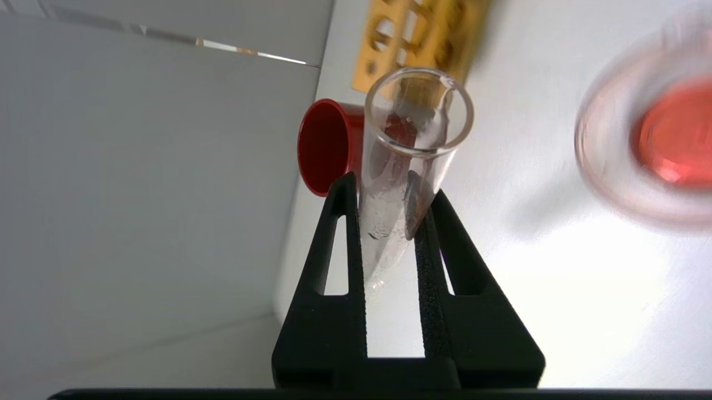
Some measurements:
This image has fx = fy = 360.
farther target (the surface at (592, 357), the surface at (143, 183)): surface at (143, 183)
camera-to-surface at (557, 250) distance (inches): 9.4
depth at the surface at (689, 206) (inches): 7.2
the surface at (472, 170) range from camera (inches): 11.4
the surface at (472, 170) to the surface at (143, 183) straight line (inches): 13.6
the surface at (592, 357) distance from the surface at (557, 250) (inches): 2.7
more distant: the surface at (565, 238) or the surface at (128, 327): surface at (128, 327)
